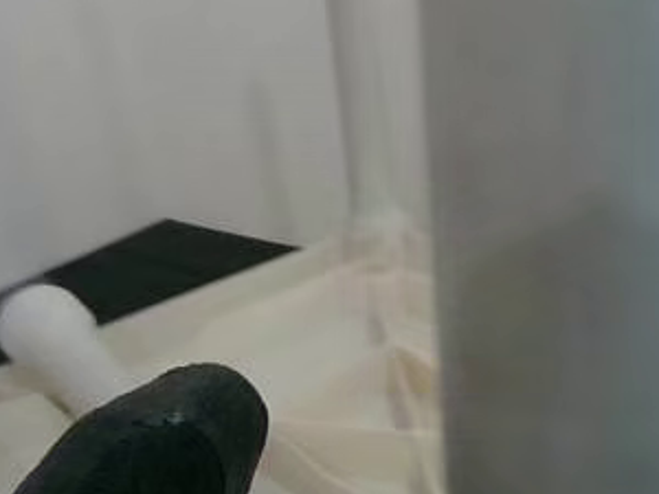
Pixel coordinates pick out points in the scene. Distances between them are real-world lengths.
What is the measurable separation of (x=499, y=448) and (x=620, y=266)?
21mm

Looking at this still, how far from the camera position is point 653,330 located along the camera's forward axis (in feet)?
0.229

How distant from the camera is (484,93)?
0.240ft

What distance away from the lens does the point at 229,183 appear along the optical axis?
88.1 cm

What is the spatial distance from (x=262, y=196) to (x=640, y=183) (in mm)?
838

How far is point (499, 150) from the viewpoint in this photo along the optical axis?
0.240 feet

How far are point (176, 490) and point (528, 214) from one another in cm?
3.8

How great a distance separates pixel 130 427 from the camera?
84 mm

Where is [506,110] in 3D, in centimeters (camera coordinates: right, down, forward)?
(1.4, -1.1, 7.2)

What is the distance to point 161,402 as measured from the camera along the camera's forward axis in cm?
8.9

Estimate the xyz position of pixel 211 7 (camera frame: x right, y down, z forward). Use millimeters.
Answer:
(-103, -216, 842)

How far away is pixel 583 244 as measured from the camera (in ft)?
0.230

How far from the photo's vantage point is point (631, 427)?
0.236 feet

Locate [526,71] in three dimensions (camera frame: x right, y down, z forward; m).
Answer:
(0.016, -0.014, 0.070)

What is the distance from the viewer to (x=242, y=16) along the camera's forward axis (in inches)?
34.00
